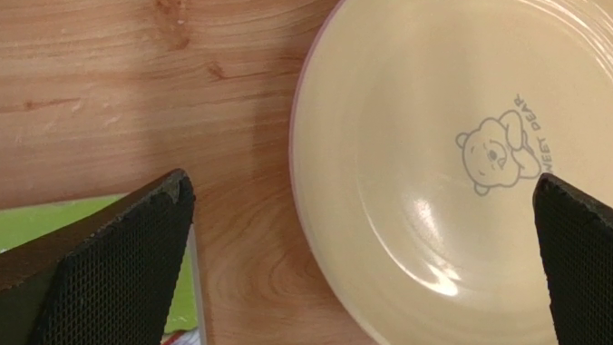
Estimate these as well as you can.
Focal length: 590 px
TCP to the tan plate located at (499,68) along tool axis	116 mm
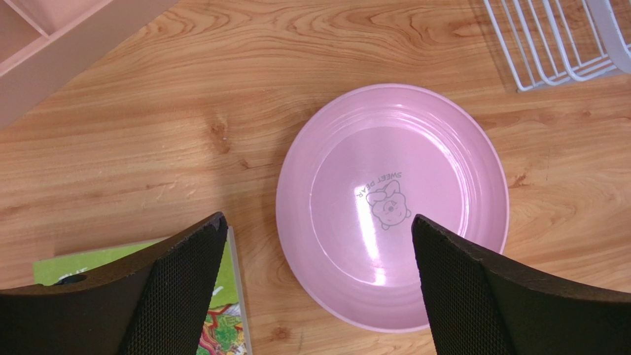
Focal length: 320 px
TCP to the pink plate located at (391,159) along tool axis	112 mm
